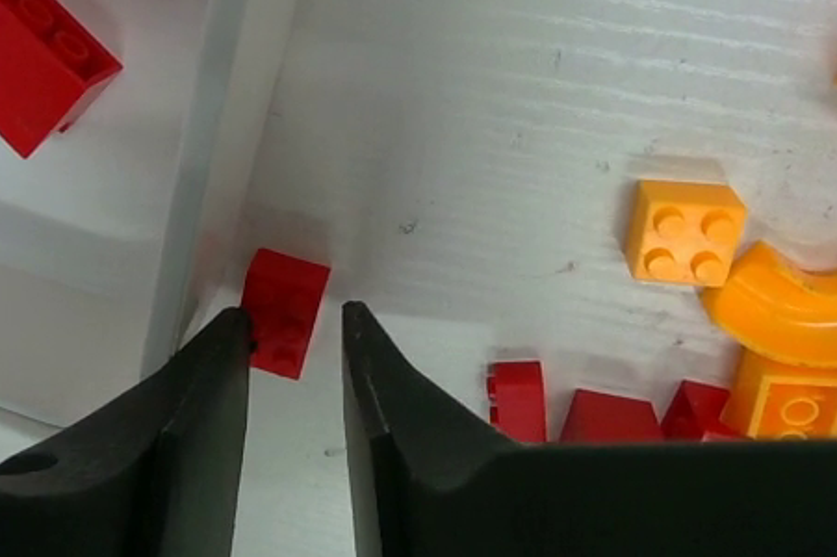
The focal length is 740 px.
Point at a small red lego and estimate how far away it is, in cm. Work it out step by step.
Pixel: (286, 284)
Endpoints: (261, 368), (292, 257)
Span in the image = √((292 - 261)² + (368 - 257)²) = 115 px
True span ≈ 2.4 cm
Depth = focal length × true span / span in the image = 740 × 2.4 / 115 = 15.4 cm
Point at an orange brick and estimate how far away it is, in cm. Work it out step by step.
Pixel: (685, 223)
Endpoints: (681, 283), (689, 181)
Span in the image = √((689 - 681)² + (283 - 181)²) = 102 px
True span ≈ 1.8 cm
Depth = focal length × true span / span in the image = 740 × 1.8 / 102 = 13.1 cm
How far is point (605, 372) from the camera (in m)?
0.153
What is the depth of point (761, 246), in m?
0.133
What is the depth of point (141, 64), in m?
0.135
